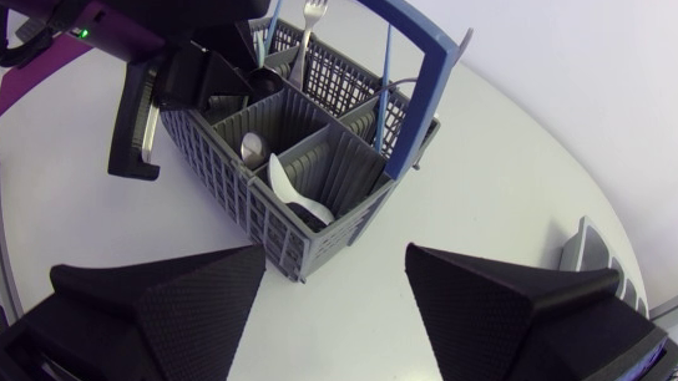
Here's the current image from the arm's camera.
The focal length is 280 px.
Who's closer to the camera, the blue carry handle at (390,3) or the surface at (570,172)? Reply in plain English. The blue carry handle at (390,3) is in front.
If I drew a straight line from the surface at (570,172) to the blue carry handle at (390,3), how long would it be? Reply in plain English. Around 23.0 in, point to point.
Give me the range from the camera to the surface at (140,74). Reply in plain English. That's 3.8 in.
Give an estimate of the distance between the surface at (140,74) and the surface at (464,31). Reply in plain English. It comes to 25.9 in.
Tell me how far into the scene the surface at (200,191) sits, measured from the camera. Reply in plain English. Looks like 10.6 in.
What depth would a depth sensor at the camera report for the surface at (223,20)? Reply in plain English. About 3.5 in.
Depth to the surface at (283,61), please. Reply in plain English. Somewhere near 9.7 in.
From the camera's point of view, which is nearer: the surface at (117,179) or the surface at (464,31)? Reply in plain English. The surface at (117,179) is the nearer one.
